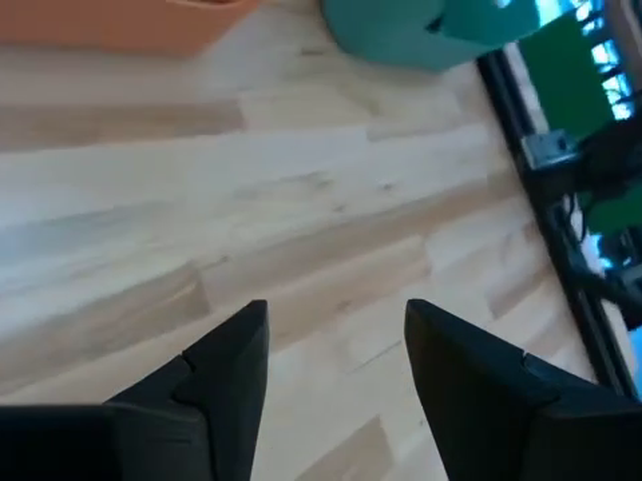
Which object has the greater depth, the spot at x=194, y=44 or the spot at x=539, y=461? the spot at x=194, y=44
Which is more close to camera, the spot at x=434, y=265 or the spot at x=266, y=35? the spot at x=266, y=35
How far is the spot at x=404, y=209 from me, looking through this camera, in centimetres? about 47.0 centimeters
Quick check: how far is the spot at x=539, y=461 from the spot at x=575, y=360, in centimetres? about 69.2 centimeters
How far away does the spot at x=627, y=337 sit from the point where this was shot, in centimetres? about 74.5 centimeters
